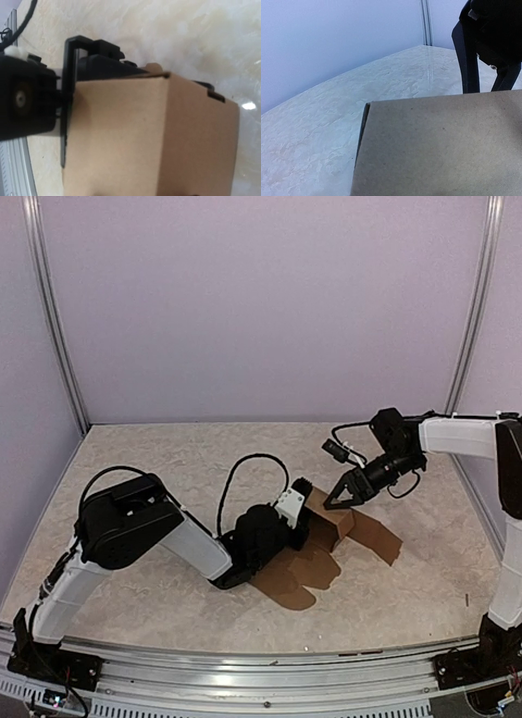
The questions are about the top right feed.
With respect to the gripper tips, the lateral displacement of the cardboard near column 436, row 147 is 0.6 in right.
